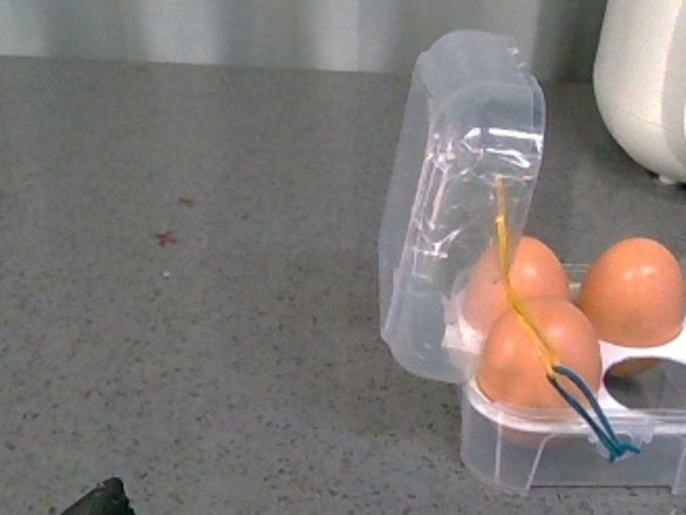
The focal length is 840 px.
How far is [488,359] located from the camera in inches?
10.77

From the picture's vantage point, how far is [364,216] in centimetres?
49.1

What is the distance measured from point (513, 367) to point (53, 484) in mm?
161

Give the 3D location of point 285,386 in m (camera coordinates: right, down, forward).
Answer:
(-0.023, 0.052, 0.338)

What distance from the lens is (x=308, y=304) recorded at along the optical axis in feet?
1.30

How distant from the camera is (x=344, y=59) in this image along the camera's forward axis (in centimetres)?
74.6

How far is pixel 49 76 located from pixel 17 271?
0.37 m

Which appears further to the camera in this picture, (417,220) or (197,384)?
(197,384)

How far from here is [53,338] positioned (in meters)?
0.37

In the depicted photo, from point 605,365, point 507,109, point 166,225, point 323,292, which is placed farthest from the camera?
point 166,225

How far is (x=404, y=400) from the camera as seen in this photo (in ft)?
1.08

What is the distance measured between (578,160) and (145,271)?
0.32 metres

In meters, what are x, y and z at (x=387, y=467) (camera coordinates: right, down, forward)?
(0.016, 0.075, 0.293)

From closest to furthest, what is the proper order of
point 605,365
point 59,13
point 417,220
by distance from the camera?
point 417,220, point 605,365, point 59,13

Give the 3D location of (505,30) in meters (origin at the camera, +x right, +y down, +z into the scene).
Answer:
(0.140, -0.193, 0.727)

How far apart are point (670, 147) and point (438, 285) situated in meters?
0.30

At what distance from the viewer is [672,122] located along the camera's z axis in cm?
48.4

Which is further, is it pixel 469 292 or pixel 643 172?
pixel 643 172

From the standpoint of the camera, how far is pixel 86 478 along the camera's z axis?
28.7 centimetres

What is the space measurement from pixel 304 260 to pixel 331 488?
173 mm

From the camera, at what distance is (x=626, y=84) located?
52.2cm

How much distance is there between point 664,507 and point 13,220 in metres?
0.37
